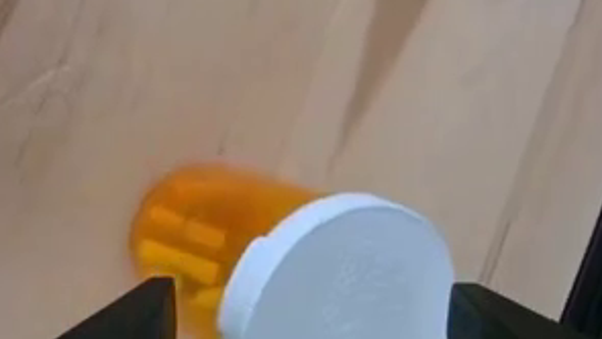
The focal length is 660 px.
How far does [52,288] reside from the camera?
153 millimetres

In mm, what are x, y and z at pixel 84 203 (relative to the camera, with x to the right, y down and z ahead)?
(-52, 8, 154)

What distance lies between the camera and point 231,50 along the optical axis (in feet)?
0.556

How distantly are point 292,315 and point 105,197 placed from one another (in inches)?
2.73

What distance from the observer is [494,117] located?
22.6 cm

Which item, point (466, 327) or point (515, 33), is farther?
point (515, 33)

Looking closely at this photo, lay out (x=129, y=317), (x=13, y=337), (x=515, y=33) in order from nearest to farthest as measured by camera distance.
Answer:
(x=129, y=317), (x=13, y=337), (x=515, y=33)

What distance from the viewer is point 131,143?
159 millimetres

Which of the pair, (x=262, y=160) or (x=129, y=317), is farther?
(x=262, y=160)

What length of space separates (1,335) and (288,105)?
0.093 m

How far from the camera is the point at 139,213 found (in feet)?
0.531

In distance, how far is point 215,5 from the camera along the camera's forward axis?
0.165 meters

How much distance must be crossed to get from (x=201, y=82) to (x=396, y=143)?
0.068 m

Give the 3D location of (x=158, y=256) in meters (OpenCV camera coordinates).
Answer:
(-0.034, 0.020, 0.152)

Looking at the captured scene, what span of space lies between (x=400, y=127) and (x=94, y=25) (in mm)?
97

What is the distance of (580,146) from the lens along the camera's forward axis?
25.3 centimetres

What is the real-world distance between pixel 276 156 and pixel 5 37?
0.075 m

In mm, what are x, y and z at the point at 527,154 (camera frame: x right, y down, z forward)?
(79, -5, 238)

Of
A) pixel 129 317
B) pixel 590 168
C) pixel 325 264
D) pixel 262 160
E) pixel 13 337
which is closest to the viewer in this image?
pixel 129 317

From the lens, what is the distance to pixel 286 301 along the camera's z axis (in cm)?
10.7

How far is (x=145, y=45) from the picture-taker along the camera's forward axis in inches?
6.18
